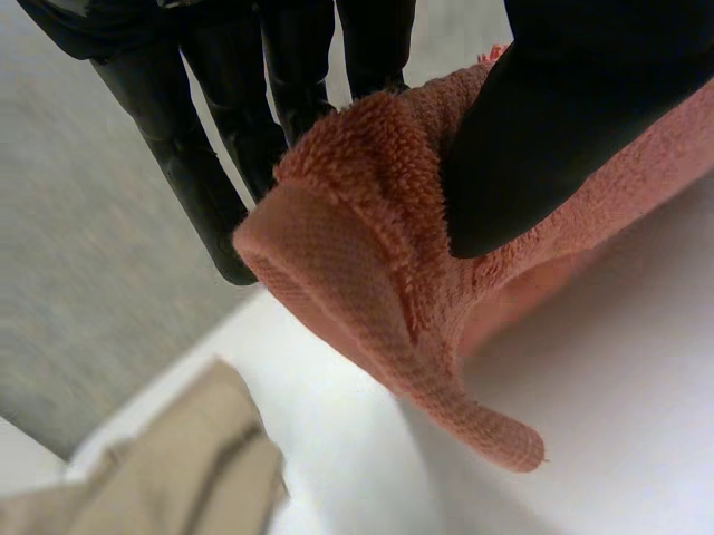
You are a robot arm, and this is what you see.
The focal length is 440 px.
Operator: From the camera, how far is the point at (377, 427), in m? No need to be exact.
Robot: Approx. 0.32 m.
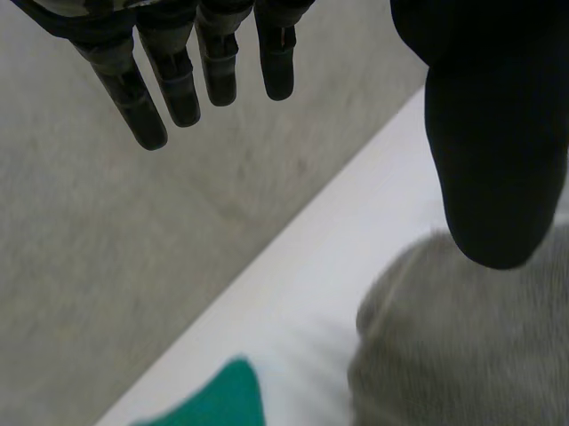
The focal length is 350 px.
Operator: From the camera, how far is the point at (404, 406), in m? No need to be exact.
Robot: Approx. 0.26 m.
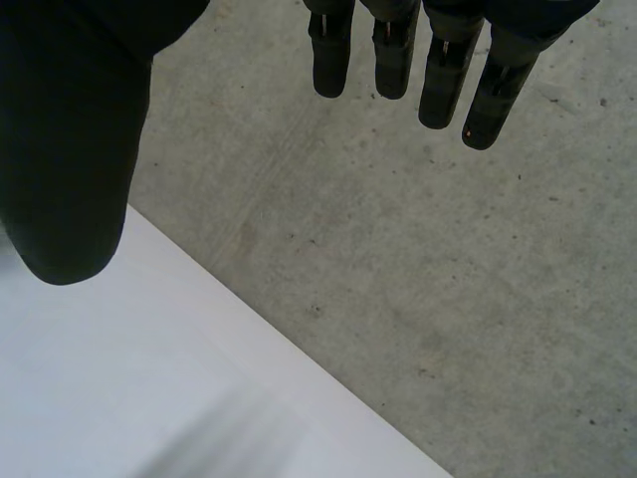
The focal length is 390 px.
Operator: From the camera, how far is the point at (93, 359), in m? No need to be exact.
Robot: Approx. 0.38 m.
